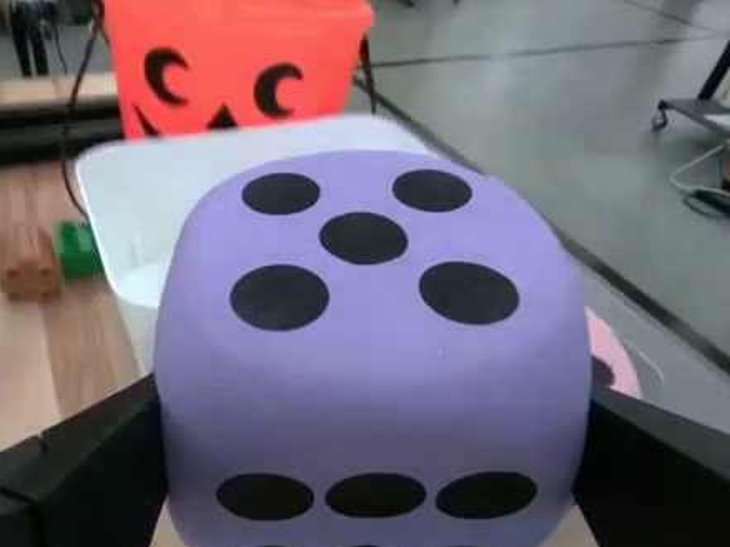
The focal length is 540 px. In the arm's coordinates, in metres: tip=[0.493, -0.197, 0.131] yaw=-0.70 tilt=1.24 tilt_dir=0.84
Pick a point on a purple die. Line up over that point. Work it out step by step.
Purple die: pixel (366, 359)
Going straight down, the gripper lands at: (371, 393)
Error right in the image ≈ -0.006 m
Error up in the image ≈ -0.015 m (as if seen from straight overhead; perspective puts the point's pixel above the landing spot)
Image right, in the arm's axes = (cos(yaw), sin(yaw)) = (cos(-0.70), sin(-0.70)) = (0.765, -0.644)
Image up, in the arm's axes = (-sin(yaw), cos(yaw)) = (0.644, 0.765)
Move = error right × image right + error up × image up = -0.006 × (0.765, -0.644) + (-0.015) × (0.644, 0.765) = (-0.014, -0.008) m
Target = tip + move = (0.493, -0.197) + (-0.014, -0.008) = (0.479, -0.205) m
Length of the move = √((-0.014)² + (-0.008)²) = 0.016 m
Lined up before moving (within 0.02 m)? 0.016 < 0.02, so yes
